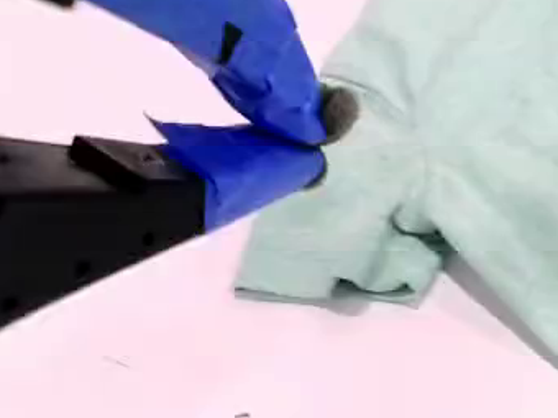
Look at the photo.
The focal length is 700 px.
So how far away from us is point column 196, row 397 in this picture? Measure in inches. Roughly 9.2 in.
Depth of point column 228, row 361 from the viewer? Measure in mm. Roughly 235 mm.
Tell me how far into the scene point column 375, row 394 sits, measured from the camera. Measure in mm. Roughly 198 mm.
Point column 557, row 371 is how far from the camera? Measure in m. Roughly 0.170 m.
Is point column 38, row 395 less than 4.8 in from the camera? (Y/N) N.
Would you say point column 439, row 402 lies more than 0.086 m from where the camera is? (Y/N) Y.
